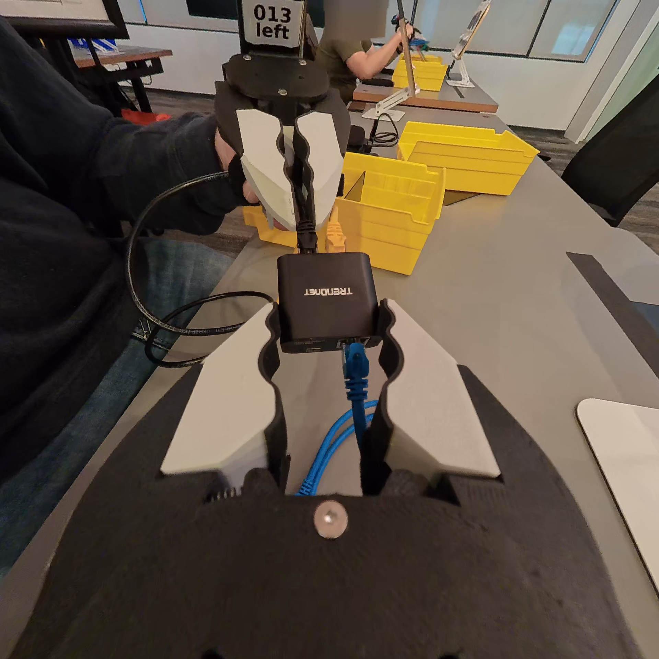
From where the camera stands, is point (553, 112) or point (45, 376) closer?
Looking at point (553, 112) and point (45, 376), what sits nearer the lens is point (45, 376).
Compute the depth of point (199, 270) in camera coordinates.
Point (199, 270) sits 43.6 cm from the camera.
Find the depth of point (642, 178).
Point (642, 178) has a depth from the camera of 83.9 cm.
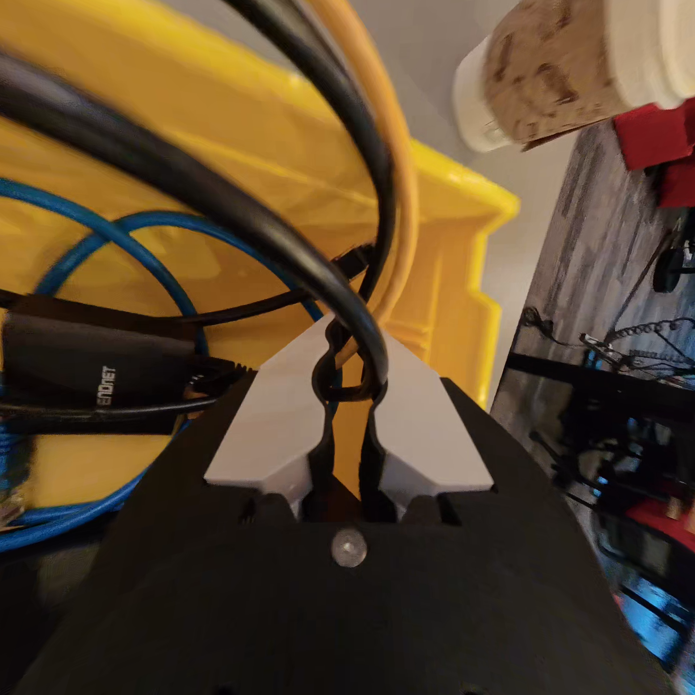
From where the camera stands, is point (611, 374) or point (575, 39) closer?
Looking at point (611, 374) and point (575, 39), what sits nearer the lens is point (575, 39).
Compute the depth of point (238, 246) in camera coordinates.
Point (238, 246) sits 13.8 cm from the camera.
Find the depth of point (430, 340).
Point (430, 340) has a depth from the camera of 11.8 cm.
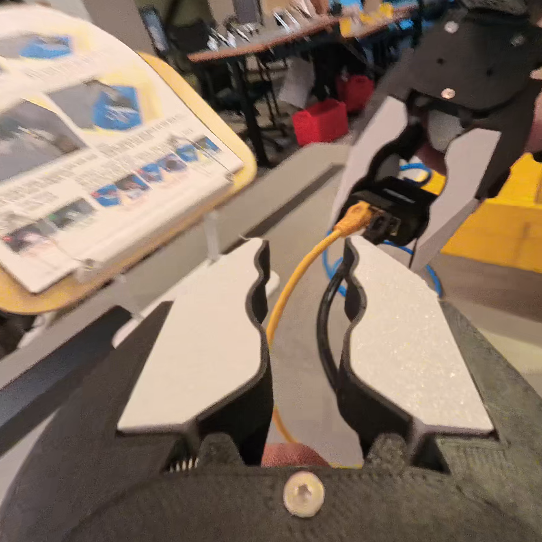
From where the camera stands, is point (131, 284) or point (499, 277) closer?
Looking at point (131, 284) and point (499, 277), what sits nearer the lens is point (499, 277).
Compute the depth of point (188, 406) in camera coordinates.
Point (188, 406) sits 6.8 cm from the camera.
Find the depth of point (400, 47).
Point (400, 47) has a depth from the camera of 420.2 cm.
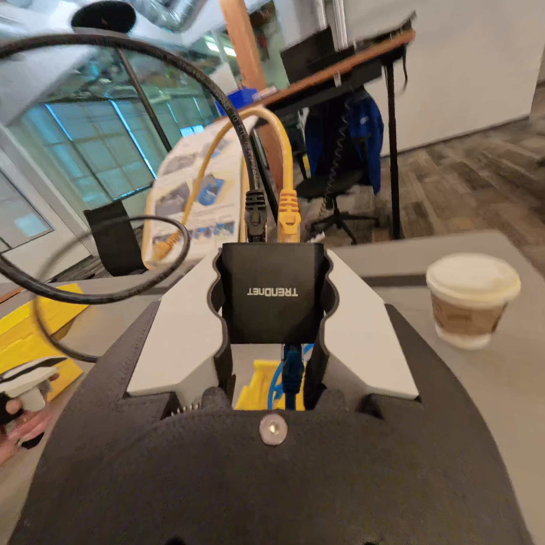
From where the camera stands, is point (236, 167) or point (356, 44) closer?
Looking at point (236, 167) and point (356, 44), what sits nearer the lens is point (236, 167).
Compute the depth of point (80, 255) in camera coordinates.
Point (80, 255) sits 473.5 cm from the camera.
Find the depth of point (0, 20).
Point (0, 20) has a depth from the camera of 248.3 cm.
